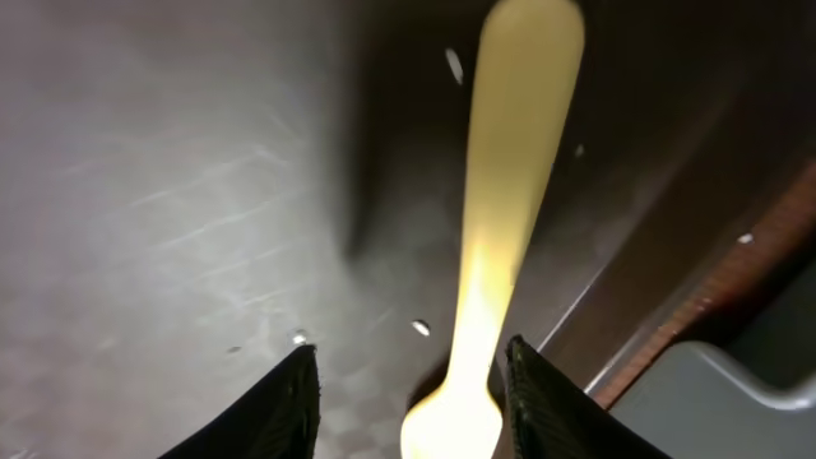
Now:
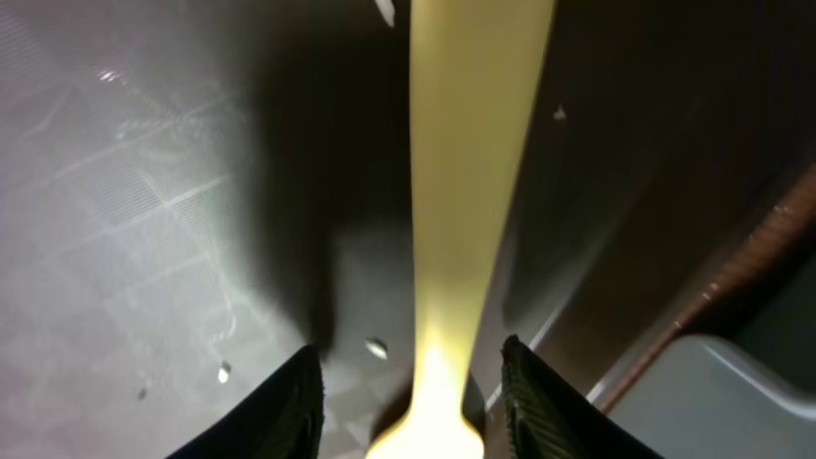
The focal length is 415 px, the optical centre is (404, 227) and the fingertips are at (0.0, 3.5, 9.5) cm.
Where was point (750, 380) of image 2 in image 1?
[738, 384]
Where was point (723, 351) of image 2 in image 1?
[716, 357]
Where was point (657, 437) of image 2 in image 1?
[653, 428]
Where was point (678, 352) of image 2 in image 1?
[675, 356]
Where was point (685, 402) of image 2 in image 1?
[678, 398]
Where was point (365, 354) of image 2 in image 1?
[411, 332]
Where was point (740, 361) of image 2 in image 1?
[730, 367]
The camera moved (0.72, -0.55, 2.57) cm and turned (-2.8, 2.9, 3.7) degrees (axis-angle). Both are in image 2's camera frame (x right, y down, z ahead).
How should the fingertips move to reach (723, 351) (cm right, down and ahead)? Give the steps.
Same point in image 1: (716, 357)
Lens distortion: small
Corrected for the turn = (716, 357) rotated by (2.8, -2.9, -3.7) degrees = (687, 312)
Disparity in y = 312 - 351 = -39 px
Pixels from centre = 312 - 227 = 85 px
Depth = (focal length × move down - pixels from centre × move ahead) / disparity = (415 × (-0.55) - 85 × 2.57) / (-39) = (-228.25 - 218.45) / (-39) = -446.7 / (-39) = 11.5 cm
Right of the camera = (x - centre x) × depth / focal length = (723 - 404) × 11.5 / 415 = 8.8 cm
Down from the camera = (y - centre y) × depth / focal length = (351 - 227) × 11.5 / 415 = 3.4 cm
Offset = (right, down, depth) - fingertips = (8.8, 3.4, 11.5) - (0.0, 3.5, 9.5) = (8.8, -0.1, 2.0) cm
Is that point where the fingertips would close? no
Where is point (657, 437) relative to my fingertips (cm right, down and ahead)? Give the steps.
Same point in image 1: (653, 428)
Lens distortion: small
Corrected for the turn = (653, 428) rotated by (2.8, -2.9, -3.7) degrees = (632, 383)
Disparity in y = 383 - 437 = -54 px
Pixels from centre = 383 - 227 = 156 px
Depth = (focal length × move down - pixels from centre × move ahead) / disparity = (415 × (-0.55) - 156 × 2.57) / (-54) = (-228.25 - 400.92) / (-54) = -629.17 / (-54) = 11.7 cm
Right of the camera ≈ 7.3 cm
Down from the camera ≈ 6.1 cm
Offset = (right, down, depth) - fingertips = (7.3, 6.1, 11.7) - (0.0, 3.5, 9.5) = (7.3, 2.6, 2.2) cm
Is that point where the fingertips would close? no
